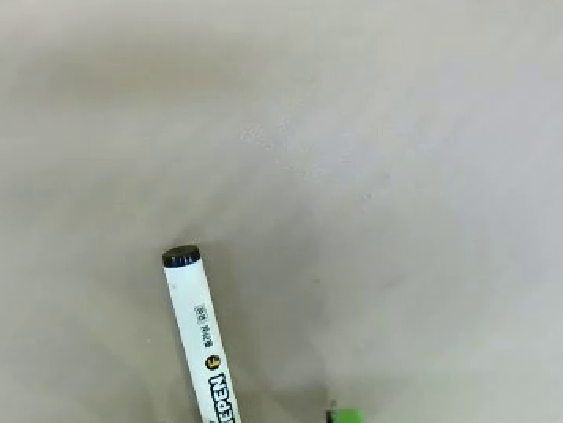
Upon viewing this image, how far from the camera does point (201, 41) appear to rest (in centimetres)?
13.5

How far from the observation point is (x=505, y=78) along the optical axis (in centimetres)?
14.8

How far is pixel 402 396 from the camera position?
0.164m

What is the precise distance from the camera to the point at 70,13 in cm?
12.9

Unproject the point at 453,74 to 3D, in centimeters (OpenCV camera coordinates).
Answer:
(4.6, -3.7, 14.6)

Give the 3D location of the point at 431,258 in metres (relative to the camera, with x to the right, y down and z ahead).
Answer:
(0.042, 0.012, 0.156)

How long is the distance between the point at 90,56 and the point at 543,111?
0.405ft

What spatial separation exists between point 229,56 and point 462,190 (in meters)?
0.072

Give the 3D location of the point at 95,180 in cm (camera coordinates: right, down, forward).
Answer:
(-4.6, -0.8, 13.8)

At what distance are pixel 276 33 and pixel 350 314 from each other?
7.7 centimetres

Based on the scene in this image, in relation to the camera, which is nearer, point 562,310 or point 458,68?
point 458,68

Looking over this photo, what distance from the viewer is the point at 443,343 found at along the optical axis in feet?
0.533

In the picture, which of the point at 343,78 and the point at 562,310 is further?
the point at 562,310

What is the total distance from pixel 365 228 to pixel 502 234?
0.042 m

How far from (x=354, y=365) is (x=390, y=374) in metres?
0.012

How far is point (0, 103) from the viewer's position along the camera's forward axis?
0.131 meters

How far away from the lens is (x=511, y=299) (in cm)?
16.3

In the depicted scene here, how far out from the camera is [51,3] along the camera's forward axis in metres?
0.128

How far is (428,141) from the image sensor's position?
149 millimetres

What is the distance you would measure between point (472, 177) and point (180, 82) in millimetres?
82
